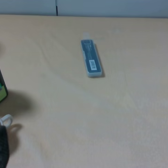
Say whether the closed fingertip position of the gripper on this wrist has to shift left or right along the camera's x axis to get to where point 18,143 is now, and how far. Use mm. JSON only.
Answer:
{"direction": "left", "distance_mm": 121}

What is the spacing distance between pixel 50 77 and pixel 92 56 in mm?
118

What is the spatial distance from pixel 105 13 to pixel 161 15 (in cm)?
18.1

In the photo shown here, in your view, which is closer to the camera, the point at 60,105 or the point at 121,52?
the point at 60,105

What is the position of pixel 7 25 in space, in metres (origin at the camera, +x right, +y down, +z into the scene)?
(-0.218, -0.166, 0.609)

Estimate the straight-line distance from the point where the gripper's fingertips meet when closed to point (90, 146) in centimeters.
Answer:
28.4

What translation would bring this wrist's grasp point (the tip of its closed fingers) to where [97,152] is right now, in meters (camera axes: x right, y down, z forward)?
(0.022, 0.093, 0.265)

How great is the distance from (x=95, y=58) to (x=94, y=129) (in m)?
0.18

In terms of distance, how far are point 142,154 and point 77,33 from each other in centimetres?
36.9

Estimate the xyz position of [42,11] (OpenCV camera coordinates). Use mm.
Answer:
(-127, -221, 658)

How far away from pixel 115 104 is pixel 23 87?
0.669 ft

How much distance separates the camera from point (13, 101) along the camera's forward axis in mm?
444

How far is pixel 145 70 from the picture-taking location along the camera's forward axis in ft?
1.73

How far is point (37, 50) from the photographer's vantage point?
0.55 metres

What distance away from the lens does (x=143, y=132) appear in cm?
41.6

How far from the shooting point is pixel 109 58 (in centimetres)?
54.5

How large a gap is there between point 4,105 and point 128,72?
0.29 metres

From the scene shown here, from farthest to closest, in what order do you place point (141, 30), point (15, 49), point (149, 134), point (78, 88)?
point (141, 30)
point (15, 49)
point (78, 88)
point (149, 134)

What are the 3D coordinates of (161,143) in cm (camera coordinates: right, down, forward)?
(14.5, 11.1, 40.4)

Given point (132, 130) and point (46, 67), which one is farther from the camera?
point (46, 67)

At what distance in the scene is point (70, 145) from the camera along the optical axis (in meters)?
0.39

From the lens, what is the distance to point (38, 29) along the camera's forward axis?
23.85 inches

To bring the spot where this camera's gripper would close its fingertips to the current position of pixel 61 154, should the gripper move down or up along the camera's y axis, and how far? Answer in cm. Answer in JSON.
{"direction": "down", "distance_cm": 9.4}

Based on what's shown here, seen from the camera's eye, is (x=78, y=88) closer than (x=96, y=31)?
Yes

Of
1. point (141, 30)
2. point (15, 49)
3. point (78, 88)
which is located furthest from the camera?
point (141, 30)

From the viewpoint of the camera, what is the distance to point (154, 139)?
1.338ft

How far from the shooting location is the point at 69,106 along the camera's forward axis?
0.45 metres
